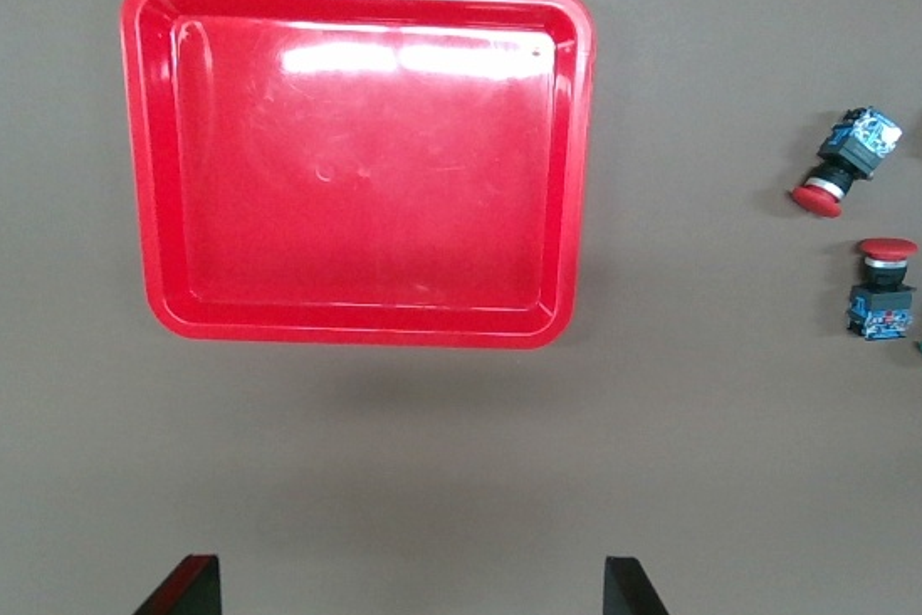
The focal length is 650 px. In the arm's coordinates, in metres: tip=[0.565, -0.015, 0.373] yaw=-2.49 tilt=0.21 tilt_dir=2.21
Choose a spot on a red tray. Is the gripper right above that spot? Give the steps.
Red tray: at (358, 148)
Where the gripper would land: (442, 262)
Gap right in the picture ~ -0.062 m
Gap up in the picture ~ 0.090 m
Picture right, in the arm's axes = (cos(yaw), sin(yaw)) = (cos(-2.49), sin(-2.49)) = (-0.795, -0.606)
Picture up, in the arm's axes = (-sin(yaw), cos(yaw)) = (0.606, -0.795)
Move = gap right * picture right + gap up * picture up = -0.062 * (-0.795, -0.606) + 0.090 * (0.606, -0.795) = (0.104, -0.034) m
Goal = tip + move = (0.565, -0.015) + (0.104, -0.034) = (0.669, -0.049) m
Length of the move = sqrt(0.104**2 + (-0.034)**2) = 0.109 m
Lined up (within 0.02 m)? 0.109 >= 0.02, so no
